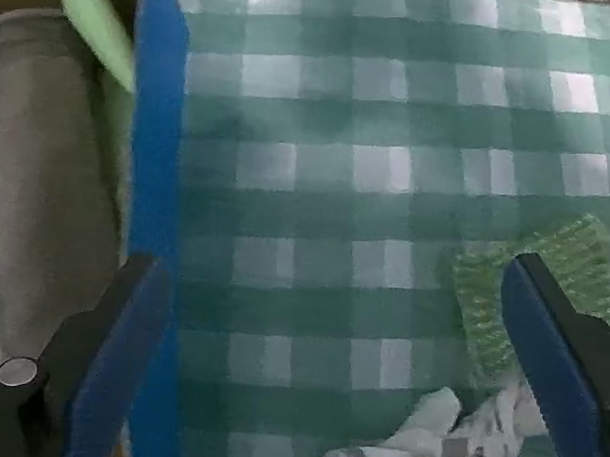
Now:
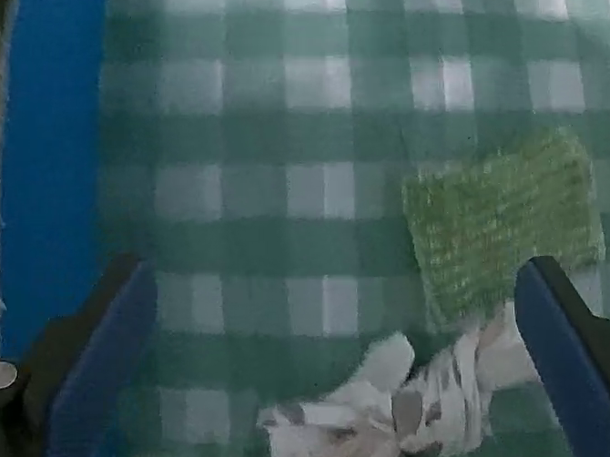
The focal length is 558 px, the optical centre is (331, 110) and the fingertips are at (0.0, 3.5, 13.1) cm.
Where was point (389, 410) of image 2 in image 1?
[440, 452]
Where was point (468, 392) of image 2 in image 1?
[507, 438]
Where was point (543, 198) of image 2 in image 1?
[572, 275]
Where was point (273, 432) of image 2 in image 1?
out of view
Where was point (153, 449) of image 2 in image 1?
out of view
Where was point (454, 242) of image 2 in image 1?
[497, 311]
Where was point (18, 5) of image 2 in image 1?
[136, 97]
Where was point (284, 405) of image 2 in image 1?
[347, 449]
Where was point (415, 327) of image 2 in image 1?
[461, 383]
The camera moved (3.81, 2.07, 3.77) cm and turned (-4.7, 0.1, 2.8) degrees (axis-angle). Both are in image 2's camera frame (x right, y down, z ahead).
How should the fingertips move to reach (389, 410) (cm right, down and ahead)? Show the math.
Same point in image 1: (440, 452)
Lens distortion: too large to triangulate
Depth ≈ 22.0 cm
Right of the camera ≈ 2.5 cm
Down from the camera ≈ 13.2 cm
From the fingertips = (right, down, depth) - fingertips = (2.5, 13.2, 22.0) - (0.0, 3.5, 13.1) = (2.5, 9.7, 8.9) cm
Is that point where the fingertips would close? no
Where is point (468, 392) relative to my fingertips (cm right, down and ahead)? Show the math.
Same point in image 1: (507, 438)
Lens distortion: too large to triangulate
Depth ≈ 21.7 cm
Right of the camera ≈ 6.0 cm
Down from the camera ≈ 12.4 cm
From the fingertips = (right, down, depth) - fingertips = (6.0, 12.4, 21.7) - (0.0, 3.5, 13.1) = (6.0, 8.9, 8.6) cm
Is that point where the fingertips would close? no
